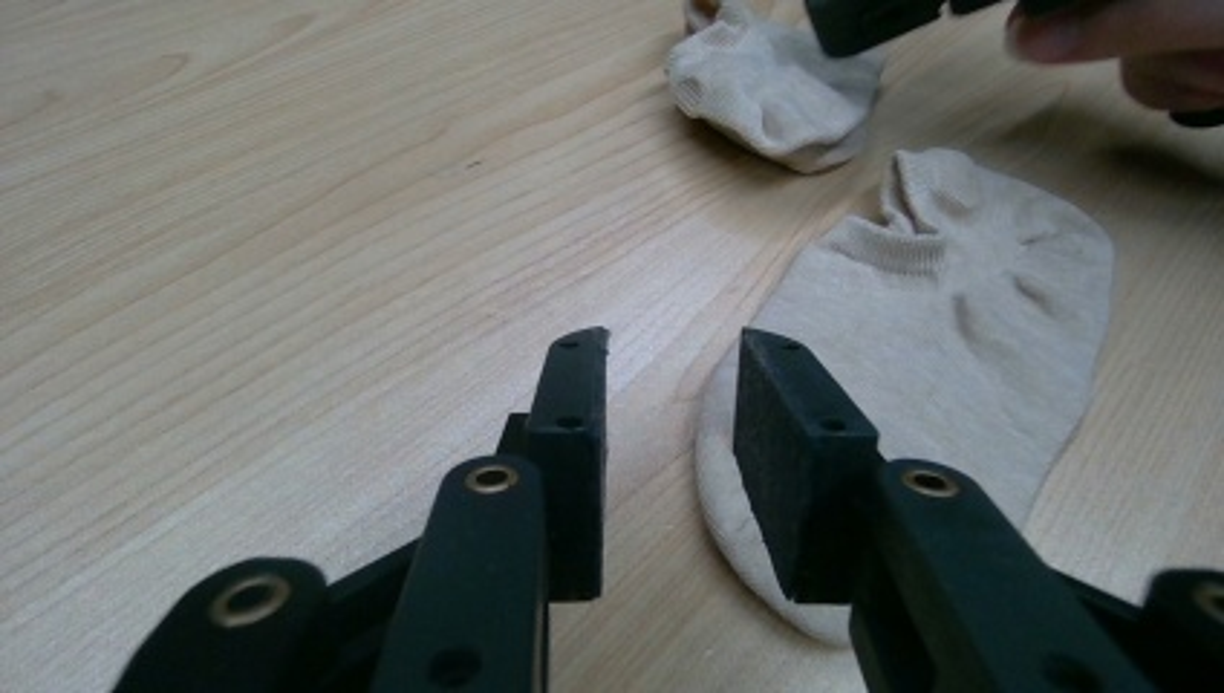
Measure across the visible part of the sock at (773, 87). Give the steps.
Actual size ≈ 7.2 cm
Edge pixels: (672, 50), (864, 121)
Size in the image = sqrt((864 - 672)^2 + (121 - 50)^2) = 205 px
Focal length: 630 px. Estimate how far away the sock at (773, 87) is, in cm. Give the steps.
Distance = focal length * actual size / size in the image = 630 * 7.2 / 205 = 22.1 cm
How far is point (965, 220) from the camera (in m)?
0.20
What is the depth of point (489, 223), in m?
0.20
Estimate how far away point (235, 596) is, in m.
0.06
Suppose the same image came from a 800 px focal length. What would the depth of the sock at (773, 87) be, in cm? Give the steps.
Distance = focal length * actual size / size in the image = 800 * 7.2 / 205 = 28.1 cm
